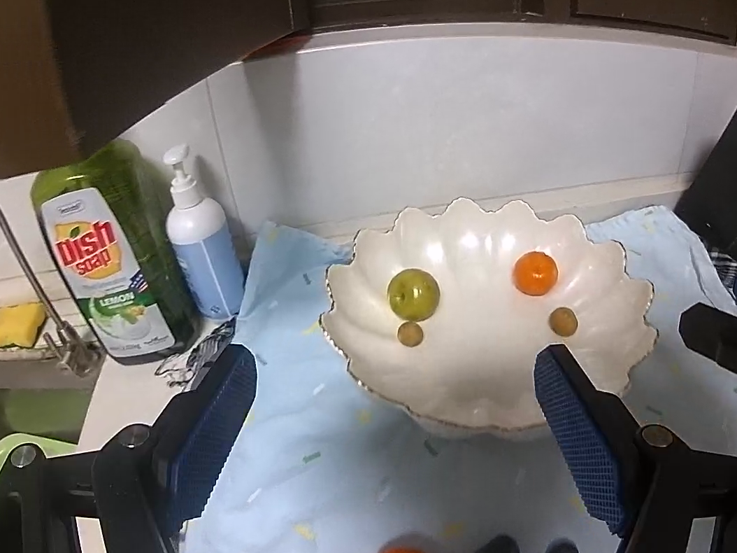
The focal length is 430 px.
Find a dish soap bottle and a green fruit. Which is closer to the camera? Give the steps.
Dish soap bottle: at (121, 264), depth ≈ 31.1 cm
Green fruit: at (412, 293), depth ≈ 37.9 cm
Compare the depths: 31.1 < 37.9
Answer: dish soap bottle
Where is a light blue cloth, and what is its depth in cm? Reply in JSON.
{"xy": [303, 432], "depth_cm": 30.6}
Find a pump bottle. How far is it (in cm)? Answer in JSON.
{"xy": [205, 243], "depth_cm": 36.2}
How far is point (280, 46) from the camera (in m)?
0.367
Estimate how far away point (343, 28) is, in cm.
40.2
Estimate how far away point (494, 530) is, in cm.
23.1
